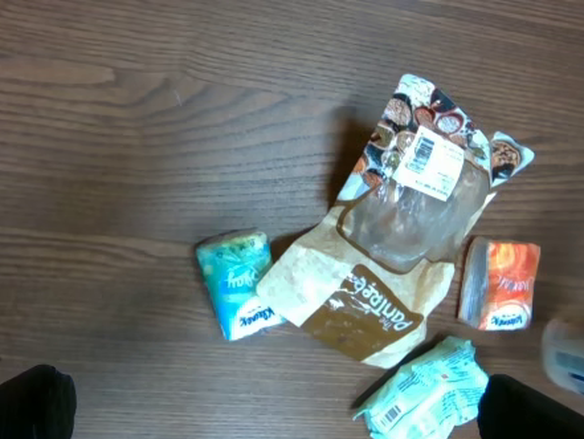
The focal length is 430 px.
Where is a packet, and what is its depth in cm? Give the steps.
Pixel: (355, 284)
Opposite edges: (322, 340), (470, 120)
Apparent size = sqrt((470 - 322)^2 + (340 - 120)^2) = 265 px
Real size: about 18.8 cm
Depth = focal length * real size / apparent size = 430 * 18.8 / 265 = 30.5 cm
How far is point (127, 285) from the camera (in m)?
0.329
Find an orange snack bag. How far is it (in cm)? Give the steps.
Pixel: (502, 263)
Opposite edges: (492, 329), (505, 241)
Apparent size = sqrt((505 - 492)^2 + (329 - 241)^2) = 89 px
Real size: about 7.4 cm
Depth = focal length * real size / apparent size = 430 * 7.4 / 89 = 35.8 cm
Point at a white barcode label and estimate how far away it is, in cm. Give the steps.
Pixel: (428, 170)
Opposite edges: (419, 190), (444, 139)
Apparent size = sqrt((444 - 419)^2 + (190 - 139)^2) = 57 px
Real size: about 3.8 cm
Depth = focal length * real size / apparent size = 430 * 3.8 / 57 = 28.7 cm
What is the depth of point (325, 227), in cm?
34.0
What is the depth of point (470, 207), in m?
0.328
